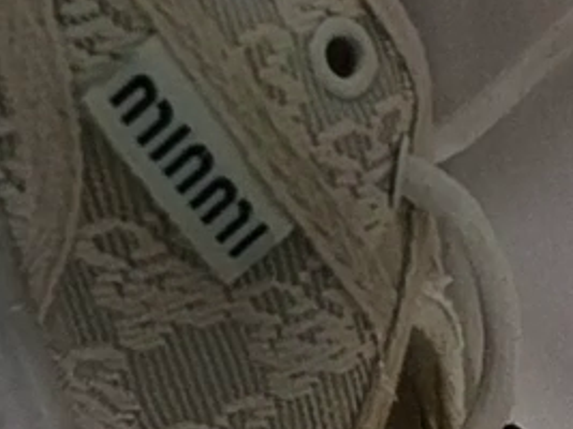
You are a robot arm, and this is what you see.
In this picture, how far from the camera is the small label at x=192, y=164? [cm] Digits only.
7.7
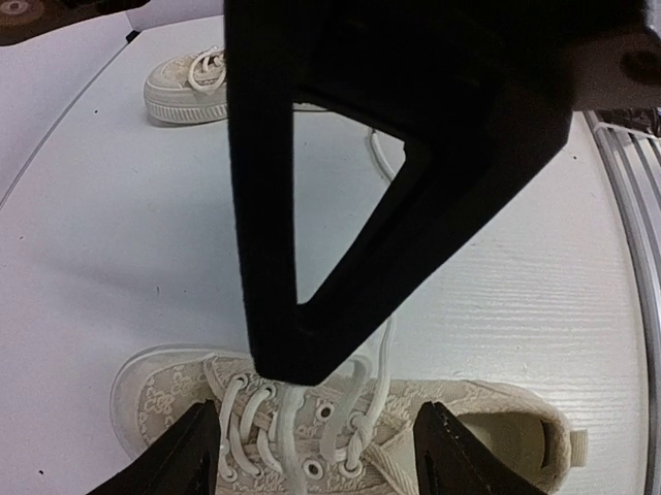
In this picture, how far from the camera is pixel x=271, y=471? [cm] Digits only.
13.2
